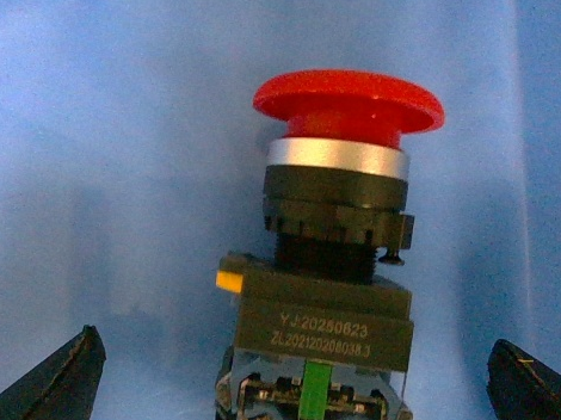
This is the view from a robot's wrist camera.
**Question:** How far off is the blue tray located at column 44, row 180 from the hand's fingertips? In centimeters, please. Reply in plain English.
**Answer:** About 7.3 centimetres straight-line.

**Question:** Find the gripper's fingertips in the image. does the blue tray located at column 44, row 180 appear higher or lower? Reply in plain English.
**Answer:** The blue tray located at column 44, row 180 is higher in the image.

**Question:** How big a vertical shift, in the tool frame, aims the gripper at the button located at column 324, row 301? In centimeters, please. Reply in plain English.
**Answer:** I'd say 1.6 centimetres up.

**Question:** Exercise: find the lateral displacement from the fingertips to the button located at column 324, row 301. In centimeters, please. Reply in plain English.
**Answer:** Roughly 0.5 centimetres right.

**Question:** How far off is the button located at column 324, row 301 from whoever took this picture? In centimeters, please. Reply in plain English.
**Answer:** Estimated at 8.5 centimetres.

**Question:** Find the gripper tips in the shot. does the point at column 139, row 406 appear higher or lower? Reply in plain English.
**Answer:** The point at column 139, row 406 is lower in the shot.

